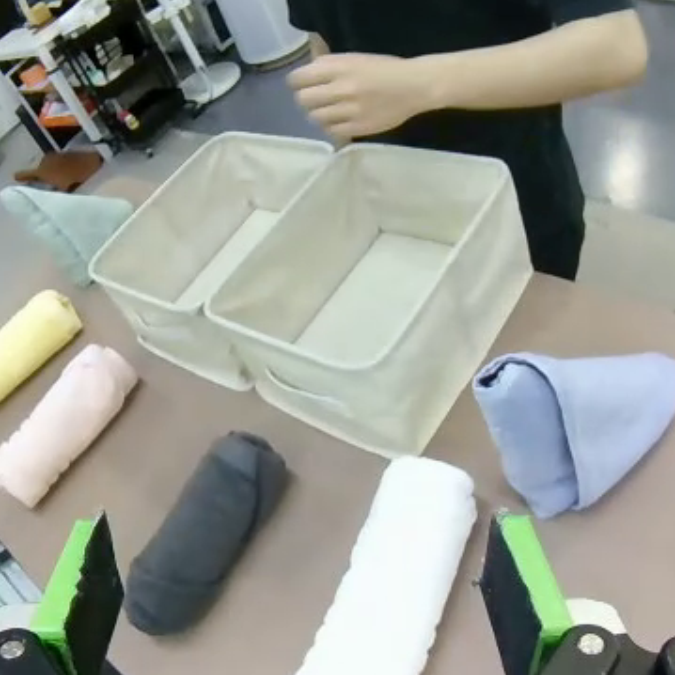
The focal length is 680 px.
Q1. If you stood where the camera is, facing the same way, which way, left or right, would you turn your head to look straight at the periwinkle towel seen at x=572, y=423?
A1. right

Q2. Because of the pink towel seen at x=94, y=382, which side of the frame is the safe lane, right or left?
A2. right

